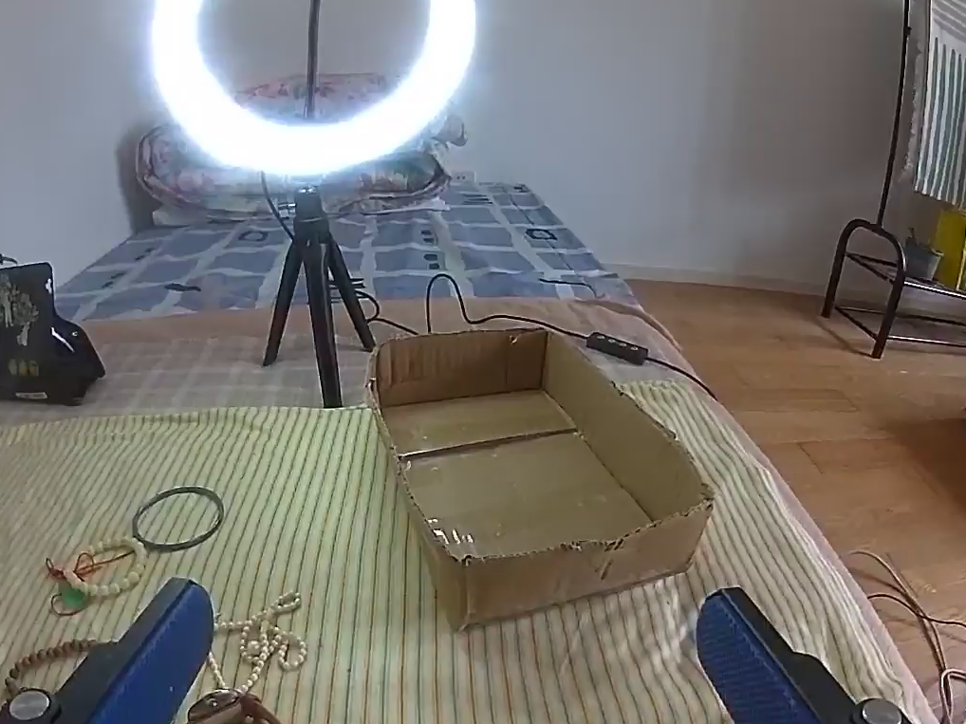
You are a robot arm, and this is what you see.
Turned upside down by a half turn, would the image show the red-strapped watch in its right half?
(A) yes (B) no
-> A
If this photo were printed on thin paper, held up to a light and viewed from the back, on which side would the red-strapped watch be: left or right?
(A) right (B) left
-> A
